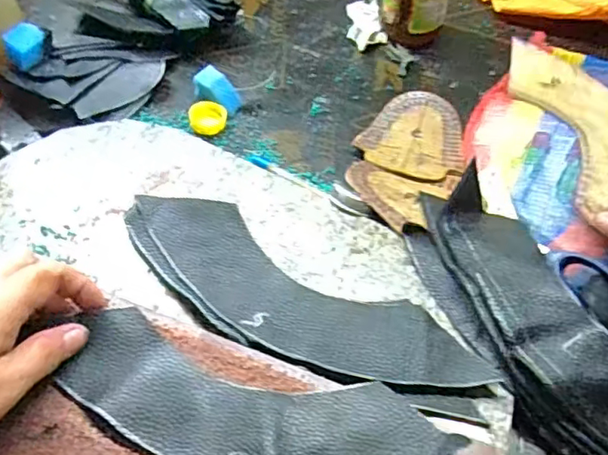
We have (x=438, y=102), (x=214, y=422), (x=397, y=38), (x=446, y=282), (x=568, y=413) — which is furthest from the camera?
(x=397, y=38)

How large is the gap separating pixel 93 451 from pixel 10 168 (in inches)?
9.69

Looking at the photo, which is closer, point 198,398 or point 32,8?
point 198,398

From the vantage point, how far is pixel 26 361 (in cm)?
28.9

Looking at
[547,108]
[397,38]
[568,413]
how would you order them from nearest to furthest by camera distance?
[568,413]
[547,108]
[397,38]

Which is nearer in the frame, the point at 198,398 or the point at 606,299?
the point at 198,398

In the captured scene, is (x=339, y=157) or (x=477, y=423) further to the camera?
(x=339, y=157)

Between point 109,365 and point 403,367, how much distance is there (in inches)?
6.48

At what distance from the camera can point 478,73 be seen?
0.583 metres

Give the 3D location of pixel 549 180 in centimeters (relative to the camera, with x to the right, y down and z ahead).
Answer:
(18.2, -3.5, 44.0)

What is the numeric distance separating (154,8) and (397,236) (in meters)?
0.340

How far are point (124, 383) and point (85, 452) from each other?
3.8cm

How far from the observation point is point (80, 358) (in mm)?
324

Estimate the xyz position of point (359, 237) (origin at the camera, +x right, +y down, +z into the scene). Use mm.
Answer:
(39, 7, 415)

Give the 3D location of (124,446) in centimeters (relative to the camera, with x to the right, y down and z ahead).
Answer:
(-9.0, 11.0, 29.8)

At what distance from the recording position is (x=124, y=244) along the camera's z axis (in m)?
0.408

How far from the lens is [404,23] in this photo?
0.577 m

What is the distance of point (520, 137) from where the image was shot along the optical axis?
1.540ft

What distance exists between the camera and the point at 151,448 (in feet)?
0.968

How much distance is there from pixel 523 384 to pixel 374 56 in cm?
35.8

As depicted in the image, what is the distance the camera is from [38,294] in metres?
0.302

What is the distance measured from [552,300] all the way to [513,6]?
0.394 meters

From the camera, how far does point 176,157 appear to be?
0.461 meters
